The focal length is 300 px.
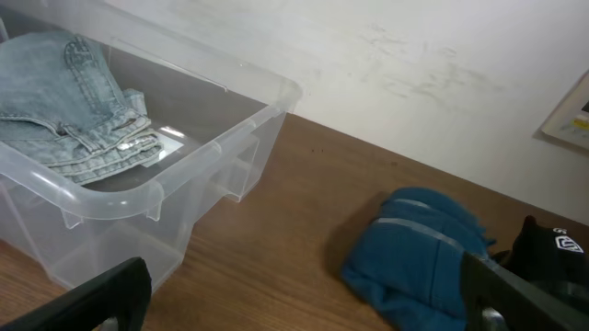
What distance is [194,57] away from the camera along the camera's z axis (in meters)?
0.371

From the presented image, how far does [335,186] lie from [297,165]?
0.218 feet

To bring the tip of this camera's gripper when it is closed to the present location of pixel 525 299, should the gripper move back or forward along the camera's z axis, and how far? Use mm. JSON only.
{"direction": "back", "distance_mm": 33}

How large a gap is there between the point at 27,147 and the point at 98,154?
0.058 meters

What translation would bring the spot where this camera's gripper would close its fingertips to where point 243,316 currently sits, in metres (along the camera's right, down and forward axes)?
(-0.040, 0.093, 0.154)

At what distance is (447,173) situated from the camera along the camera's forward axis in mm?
616

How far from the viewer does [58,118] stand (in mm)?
332

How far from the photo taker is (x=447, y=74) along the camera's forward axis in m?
0.538

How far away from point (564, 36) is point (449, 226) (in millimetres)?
407

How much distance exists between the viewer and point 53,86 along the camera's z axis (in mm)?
344

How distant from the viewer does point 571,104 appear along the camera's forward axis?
1.702ft

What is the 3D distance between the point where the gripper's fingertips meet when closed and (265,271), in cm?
21.1

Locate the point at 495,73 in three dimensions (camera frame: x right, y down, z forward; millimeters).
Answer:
(359, -161, 521)

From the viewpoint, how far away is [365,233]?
313mm

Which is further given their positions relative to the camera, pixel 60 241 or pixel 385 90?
pixel 385 90

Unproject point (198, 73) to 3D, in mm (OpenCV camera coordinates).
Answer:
(-119, -116, 379)

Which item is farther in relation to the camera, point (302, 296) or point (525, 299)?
point (302, 296)

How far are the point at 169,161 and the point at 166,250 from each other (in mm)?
176

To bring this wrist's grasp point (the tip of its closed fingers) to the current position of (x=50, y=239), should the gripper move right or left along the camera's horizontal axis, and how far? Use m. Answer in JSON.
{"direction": "left", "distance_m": 0.151}

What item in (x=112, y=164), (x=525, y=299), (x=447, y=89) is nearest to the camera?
(x=525, y=299)

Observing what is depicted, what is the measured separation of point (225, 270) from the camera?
0.919 feet

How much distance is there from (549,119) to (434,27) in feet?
0.896

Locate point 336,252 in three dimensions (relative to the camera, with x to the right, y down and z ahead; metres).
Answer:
(0.051, 0.100, 0.340)

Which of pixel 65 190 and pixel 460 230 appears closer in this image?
pixel 65 190

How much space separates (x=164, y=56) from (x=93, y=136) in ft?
0.432

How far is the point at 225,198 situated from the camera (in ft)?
1.188

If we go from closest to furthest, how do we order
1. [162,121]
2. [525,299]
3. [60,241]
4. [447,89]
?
[525,299], [60,241], [162,121], [447,89]
